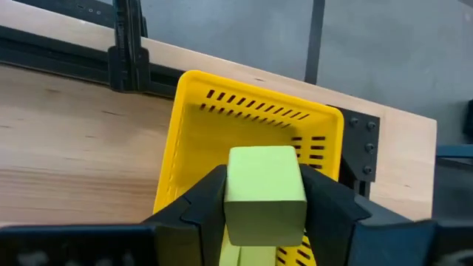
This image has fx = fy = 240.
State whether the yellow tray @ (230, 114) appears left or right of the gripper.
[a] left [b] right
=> [a]
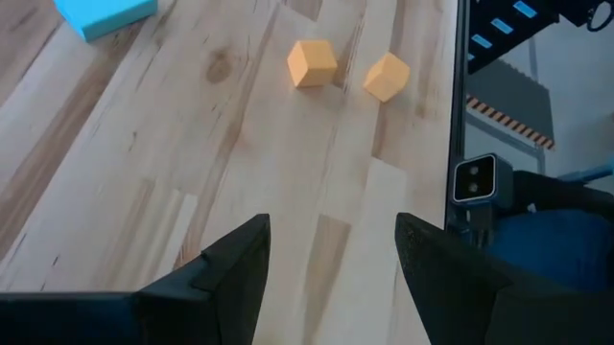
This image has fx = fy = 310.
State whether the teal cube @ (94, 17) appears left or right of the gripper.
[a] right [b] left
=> [b]
